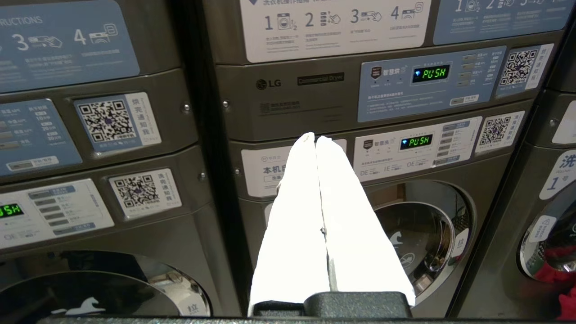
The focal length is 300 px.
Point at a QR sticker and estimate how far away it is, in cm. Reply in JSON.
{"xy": [105, 115], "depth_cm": 43.3}
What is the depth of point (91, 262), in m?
0.57
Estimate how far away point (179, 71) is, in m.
0.45
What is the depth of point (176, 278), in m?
0.65
